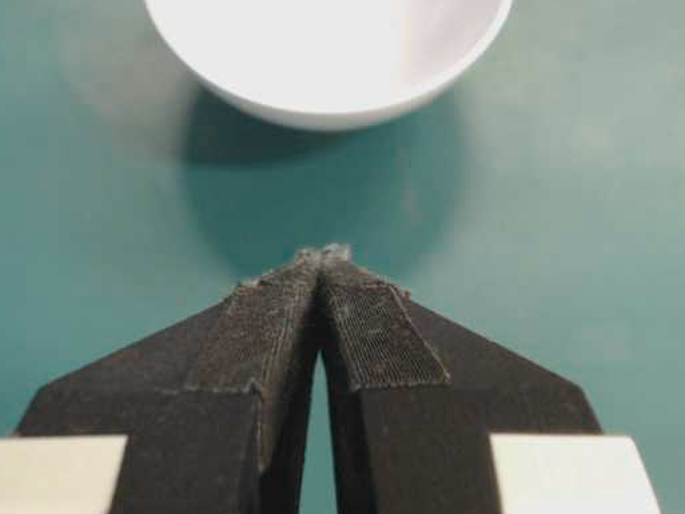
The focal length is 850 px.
Operator: Distance of the bowl located at (326, 14) from the lens?
a) 36.0 cm
b) 65.7 cm
c) 120.0 cm
d) 219.3 cm
Robot: a
Operator: Which is at a greater distance from the camera, pixel (251, 51) or pixel (18, 366)?
a) pixel (251, 51)
b) pixel (18, 366)
Robot: a
Operator: How far away from the viewer does pixel (669, 463) sit?
a) 187.4 cm
b) 26.8 cm
c) 51.3 cm
d) 98.0 cm
Robot: b
